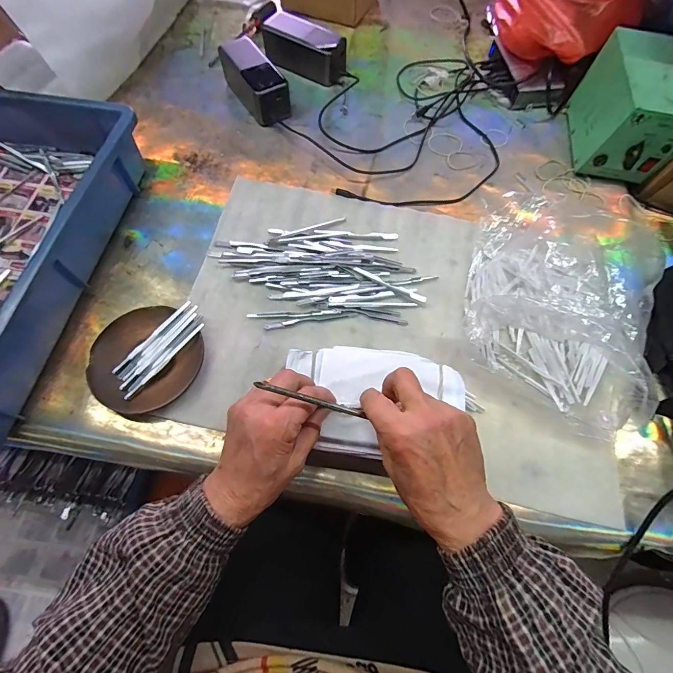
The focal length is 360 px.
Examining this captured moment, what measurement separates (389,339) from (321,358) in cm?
9.1

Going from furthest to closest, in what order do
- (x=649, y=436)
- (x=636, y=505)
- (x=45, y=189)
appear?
(x=45, y=189) → (x=649, y=436) → (x=636, y=505)

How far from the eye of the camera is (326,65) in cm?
55.1

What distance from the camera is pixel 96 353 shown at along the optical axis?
0.378m

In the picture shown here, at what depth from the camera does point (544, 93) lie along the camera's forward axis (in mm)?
525

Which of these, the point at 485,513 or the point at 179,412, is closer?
the point at 485,513

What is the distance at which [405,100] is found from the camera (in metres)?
0.569

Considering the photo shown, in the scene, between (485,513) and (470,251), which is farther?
(470,251)

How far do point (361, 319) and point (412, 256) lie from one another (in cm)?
10.7

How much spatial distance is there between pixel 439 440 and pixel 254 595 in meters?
0.291

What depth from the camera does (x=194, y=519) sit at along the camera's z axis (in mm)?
257

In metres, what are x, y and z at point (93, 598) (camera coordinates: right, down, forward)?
(-0.169, 0.182, 0.251)

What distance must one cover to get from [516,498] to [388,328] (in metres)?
0.206

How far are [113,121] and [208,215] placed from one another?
146 mm

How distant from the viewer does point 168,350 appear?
375 millimetres

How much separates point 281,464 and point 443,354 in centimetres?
21.2

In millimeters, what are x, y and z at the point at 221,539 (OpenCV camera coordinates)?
(-82, 146, 259)

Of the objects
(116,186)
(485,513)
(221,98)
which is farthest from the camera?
(221,98)

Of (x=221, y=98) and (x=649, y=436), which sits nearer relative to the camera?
(x=649, y=436)

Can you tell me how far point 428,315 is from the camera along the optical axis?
409mm

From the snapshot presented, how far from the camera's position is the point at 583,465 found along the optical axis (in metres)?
0.346

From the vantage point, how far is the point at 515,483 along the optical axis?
343mm

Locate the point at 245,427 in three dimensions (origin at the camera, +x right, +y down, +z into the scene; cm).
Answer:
(-6.6, 6.6, 26.1)
